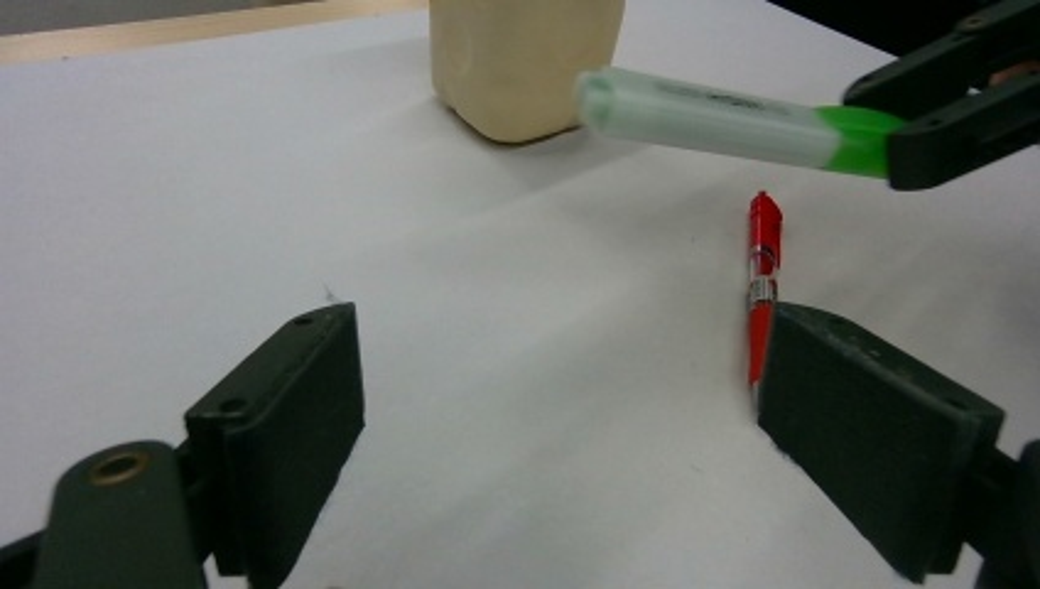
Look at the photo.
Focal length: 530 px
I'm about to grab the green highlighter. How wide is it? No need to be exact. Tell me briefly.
2 cm wide.
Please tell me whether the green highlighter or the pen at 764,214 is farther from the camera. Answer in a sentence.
The more distant is the pen.
